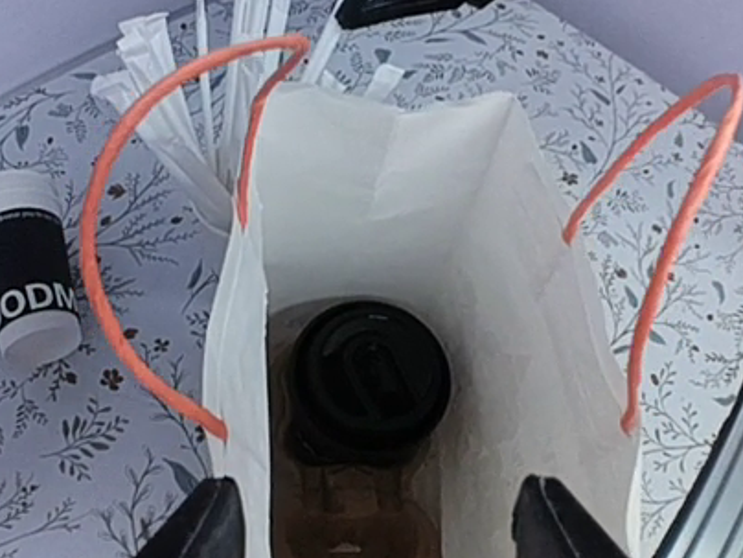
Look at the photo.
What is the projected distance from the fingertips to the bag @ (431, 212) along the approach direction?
The forward offset of the bag @ (431, 212) from the gripper's fingertips along the tool axis is 21 cm.
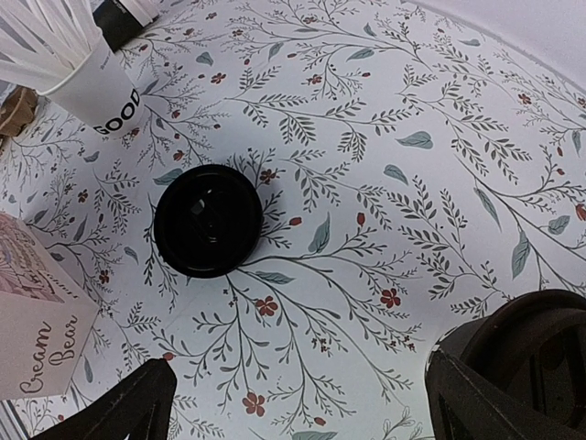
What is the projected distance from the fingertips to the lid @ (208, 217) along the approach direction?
The forward offset of the lid @ (208, 217) from the gripper's fingertips along the tool axis is 16 cm.
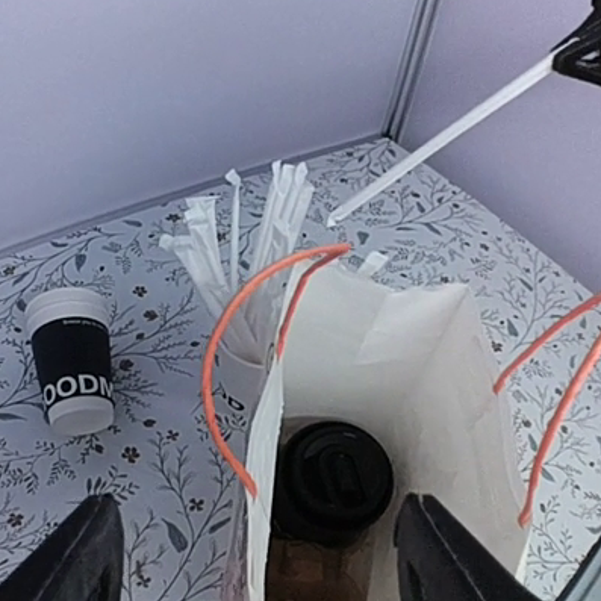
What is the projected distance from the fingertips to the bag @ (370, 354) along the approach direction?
The forward offset of the bag @ (370, 354) from the gripper's fingertips along the tool axis is 21 cm.
